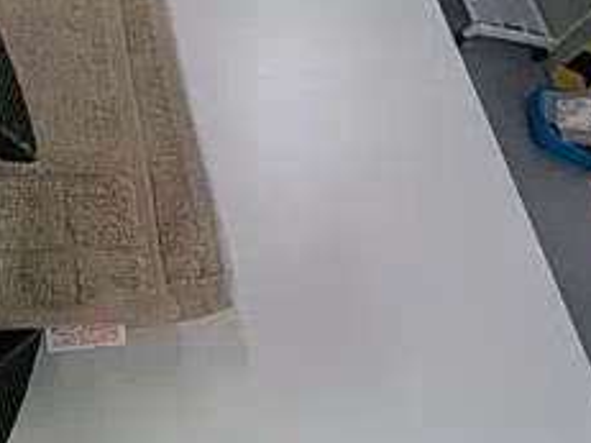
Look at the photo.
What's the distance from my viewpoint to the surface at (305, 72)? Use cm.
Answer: around 32.0 centimetres
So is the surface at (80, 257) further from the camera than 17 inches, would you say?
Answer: no
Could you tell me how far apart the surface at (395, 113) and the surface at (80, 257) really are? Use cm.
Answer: around 21.1 centimetres
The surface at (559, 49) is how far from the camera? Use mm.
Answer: around 2061 millimetres
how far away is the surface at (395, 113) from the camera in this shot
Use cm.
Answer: around 33.8 centimetres
